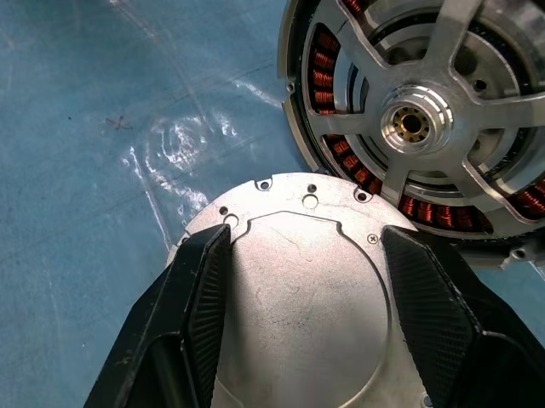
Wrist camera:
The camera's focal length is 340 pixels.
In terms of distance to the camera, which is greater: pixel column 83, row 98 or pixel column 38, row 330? Pixel column 83, row 98 is more distant.
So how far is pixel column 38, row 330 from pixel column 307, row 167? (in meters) My estimate is 0.113 meters.
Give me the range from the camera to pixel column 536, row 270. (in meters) It's 0.112 meters away.
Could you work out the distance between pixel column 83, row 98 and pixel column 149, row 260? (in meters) About 0.088 meters.
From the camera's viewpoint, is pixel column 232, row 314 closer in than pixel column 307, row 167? Yep
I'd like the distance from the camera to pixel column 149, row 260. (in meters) Somewhere near 0.121 meters.
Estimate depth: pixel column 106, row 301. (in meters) Maybe 0.117 meters.
